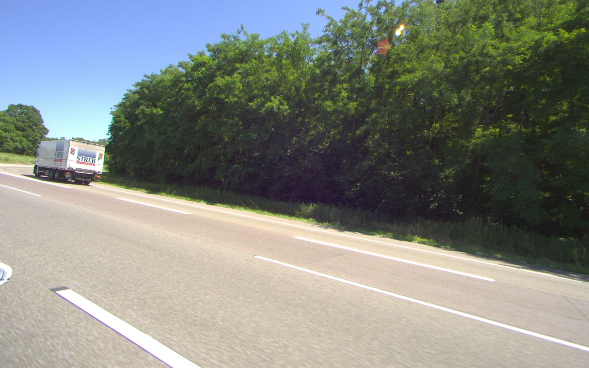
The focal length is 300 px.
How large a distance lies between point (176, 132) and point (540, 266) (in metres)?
32.1

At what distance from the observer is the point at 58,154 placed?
24950 mm

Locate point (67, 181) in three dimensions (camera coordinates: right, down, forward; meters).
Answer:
(-18.92, -0.89, 25.14)

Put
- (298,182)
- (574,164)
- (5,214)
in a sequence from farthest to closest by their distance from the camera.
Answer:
(298,182)
(574,164)
(5,214)

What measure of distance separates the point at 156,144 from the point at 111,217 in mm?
25443

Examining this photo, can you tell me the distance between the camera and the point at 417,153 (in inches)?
725

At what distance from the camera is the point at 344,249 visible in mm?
9775

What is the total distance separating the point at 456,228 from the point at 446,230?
75cm

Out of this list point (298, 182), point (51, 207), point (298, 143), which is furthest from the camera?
point (298, 143)

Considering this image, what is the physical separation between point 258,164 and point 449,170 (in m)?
15.7

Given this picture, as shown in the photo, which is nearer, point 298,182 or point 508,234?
point 508,234

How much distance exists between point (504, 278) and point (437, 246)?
5.94 meters

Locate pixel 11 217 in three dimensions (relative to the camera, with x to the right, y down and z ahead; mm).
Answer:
(-7317, 629, 7800)

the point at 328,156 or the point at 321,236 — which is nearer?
the point at 321,236

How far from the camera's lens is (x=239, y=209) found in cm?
2136

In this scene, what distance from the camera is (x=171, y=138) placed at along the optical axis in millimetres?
32867

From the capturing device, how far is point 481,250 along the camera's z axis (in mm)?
14368

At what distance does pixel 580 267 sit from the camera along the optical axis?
1254 cm

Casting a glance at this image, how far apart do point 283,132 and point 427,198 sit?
38.2ft

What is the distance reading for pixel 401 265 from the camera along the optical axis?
834 centimetres

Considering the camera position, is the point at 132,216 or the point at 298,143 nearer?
the point at 132,216

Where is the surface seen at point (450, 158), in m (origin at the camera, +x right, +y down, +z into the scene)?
(9.20, -1.94, 18.05)

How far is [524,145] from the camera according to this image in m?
17.2
